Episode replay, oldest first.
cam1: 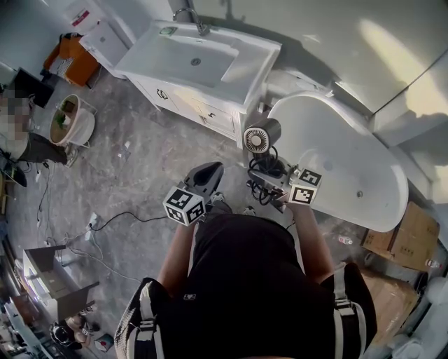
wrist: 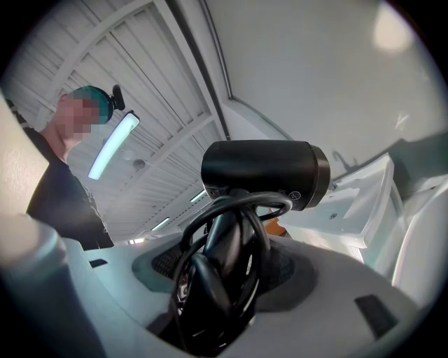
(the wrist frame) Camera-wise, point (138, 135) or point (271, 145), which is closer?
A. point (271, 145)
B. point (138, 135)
A
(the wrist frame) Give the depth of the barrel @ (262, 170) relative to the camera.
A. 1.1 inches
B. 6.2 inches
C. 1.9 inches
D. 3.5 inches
D
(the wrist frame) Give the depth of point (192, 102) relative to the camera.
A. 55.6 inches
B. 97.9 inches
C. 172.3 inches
A
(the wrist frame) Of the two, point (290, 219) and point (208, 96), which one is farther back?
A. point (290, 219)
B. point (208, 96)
B
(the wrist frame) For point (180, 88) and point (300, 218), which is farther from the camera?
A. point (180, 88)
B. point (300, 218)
A
